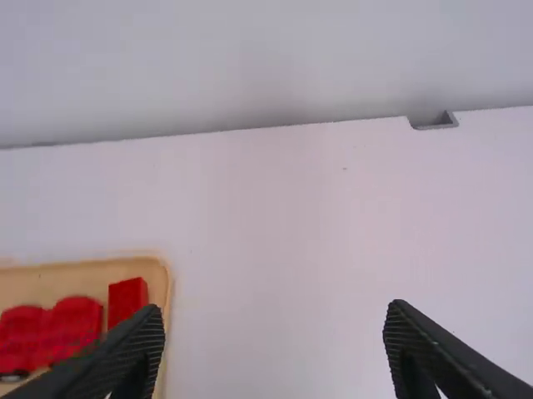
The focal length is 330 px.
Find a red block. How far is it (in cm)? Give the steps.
Location: (128, 294)
Edge pixels: (108, 303), (147, 303)
Span in the image = 147 - 108 = 39 px
Real span ~ 3.5 cm
Distance from the camera = focal length * real span / span in the image = 330 * 3.5 / 39 = 29.6 cm
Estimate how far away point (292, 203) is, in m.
0.387
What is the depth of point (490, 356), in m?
0.287
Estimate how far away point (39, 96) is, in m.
0.421
